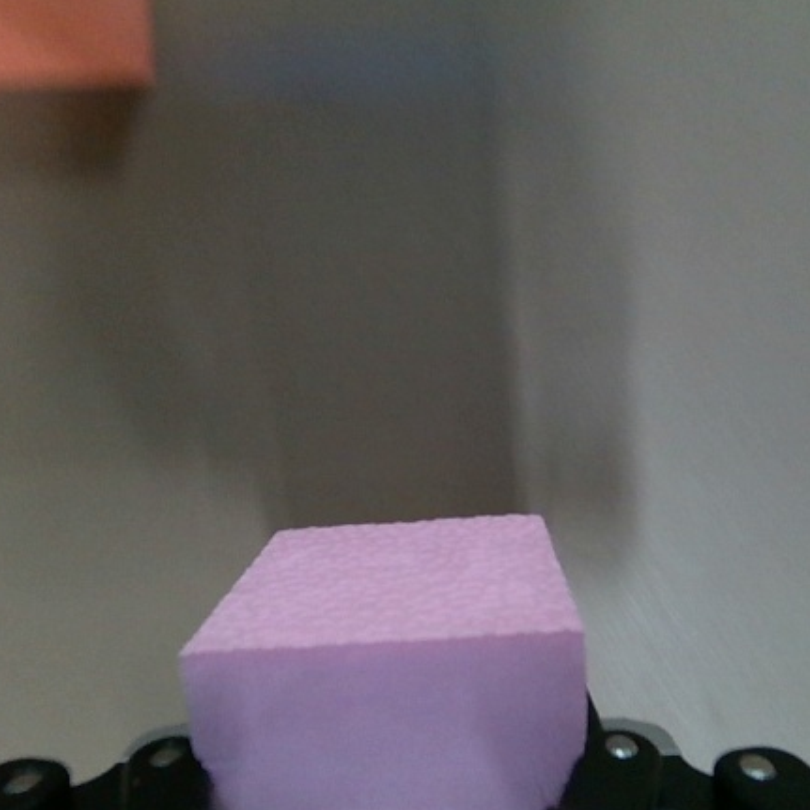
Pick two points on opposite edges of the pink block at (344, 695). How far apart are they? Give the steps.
Physical span ~ 5.7 cm
Edge pixels: (189, 705), (585, 682)
Span in the image = sqrt((585 - 189)**2 + (705 - 682)**2) = 397 px
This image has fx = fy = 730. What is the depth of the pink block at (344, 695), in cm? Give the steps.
Depth = focal length * physical span / span in the image = 730 * 5.7 / 397 = 10.5 cm
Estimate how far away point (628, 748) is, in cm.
11.2
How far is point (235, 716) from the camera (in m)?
0.103
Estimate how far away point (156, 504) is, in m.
0.195
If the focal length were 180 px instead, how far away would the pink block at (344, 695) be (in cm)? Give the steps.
Depth = focal length * physical span / span in the image = 180 * 5.7 / 397 = 2.6 cm
